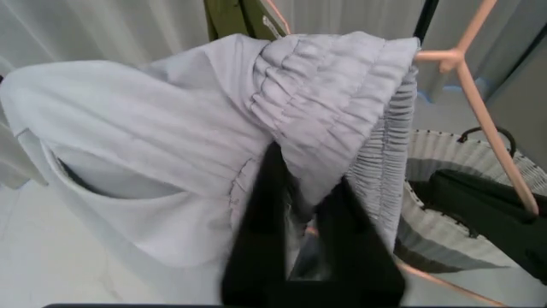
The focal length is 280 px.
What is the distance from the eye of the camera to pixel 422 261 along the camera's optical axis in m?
1.012

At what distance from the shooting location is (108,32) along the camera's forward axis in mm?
975

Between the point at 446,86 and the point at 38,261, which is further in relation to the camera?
the point at 446,86

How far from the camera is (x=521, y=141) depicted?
1.429 meters

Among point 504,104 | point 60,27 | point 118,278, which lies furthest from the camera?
point 504,104

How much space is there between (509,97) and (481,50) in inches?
11.68

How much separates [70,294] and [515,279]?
180.6 centimetres

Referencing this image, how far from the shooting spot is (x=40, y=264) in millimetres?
1232

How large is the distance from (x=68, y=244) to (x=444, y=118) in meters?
2.037

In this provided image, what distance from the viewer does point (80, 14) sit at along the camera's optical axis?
90.7cm

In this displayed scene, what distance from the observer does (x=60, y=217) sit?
1356 mm

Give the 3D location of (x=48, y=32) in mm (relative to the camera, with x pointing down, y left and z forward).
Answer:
(-404, 735, 907)

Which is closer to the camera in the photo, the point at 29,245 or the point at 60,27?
the point at 60,27

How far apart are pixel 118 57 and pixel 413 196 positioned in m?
1.145

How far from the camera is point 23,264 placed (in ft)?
4.060

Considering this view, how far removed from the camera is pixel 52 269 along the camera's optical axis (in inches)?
47.72

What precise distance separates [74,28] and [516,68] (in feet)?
6.790

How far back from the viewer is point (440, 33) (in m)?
1.270

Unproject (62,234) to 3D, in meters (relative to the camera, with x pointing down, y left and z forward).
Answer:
(0.374, 0.988, 1.304)

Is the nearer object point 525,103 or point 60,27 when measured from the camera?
point 60,27

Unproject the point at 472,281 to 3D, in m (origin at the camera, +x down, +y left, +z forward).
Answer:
(0.504, -0.801, 1.105)

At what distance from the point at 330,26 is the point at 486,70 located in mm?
1089

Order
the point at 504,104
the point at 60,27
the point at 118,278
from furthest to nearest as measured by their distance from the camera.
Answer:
1. the point at 504,104
2. the point at 118,278
3. the point at 60,27
